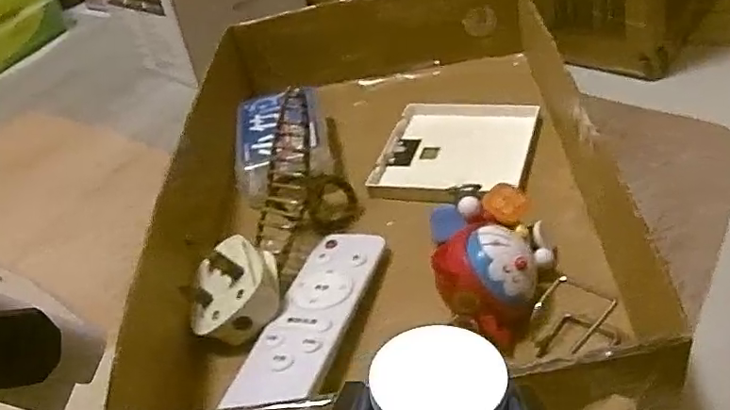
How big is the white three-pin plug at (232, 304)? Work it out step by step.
True size ≈ 4.9 cm
Opposite edges: (219, 341), (254, 245)
Apparent size = √((254 − 219)² + (341 − 245)²) = 102 px
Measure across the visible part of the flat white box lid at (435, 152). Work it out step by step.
True size ≈ 9.2 cm
Opposite edges: (382, 152), (532, 153)
Apparent size = √((532 − 382)² + (153 − 152)²) = 150 px
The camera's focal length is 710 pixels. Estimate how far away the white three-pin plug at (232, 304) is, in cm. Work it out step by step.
Distance from the camera = focal length × true size / apparent size = 710 × 4.9 / 102 = 34.1 cm
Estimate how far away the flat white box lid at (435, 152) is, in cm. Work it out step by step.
Distance from the camera = focal length × true size / apparent size = 710 × 9.2 / 150 = 43.5 cm
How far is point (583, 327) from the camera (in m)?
0.313
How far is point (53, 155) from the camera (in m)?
0.507
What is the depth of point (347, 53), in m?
0.496
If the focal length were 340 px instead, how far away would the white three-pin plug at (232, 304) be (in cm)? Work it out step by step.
Distance from the camera = focal length × true size / apparent size = 340 × 4.9 / 102 = 16.3 cm
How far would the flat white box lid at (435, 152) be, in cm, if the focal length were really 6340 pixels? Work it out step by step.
Distance from the camera = focal length × true size / apparent size = 6340 × 9.2 / 150 = 388.9 cm
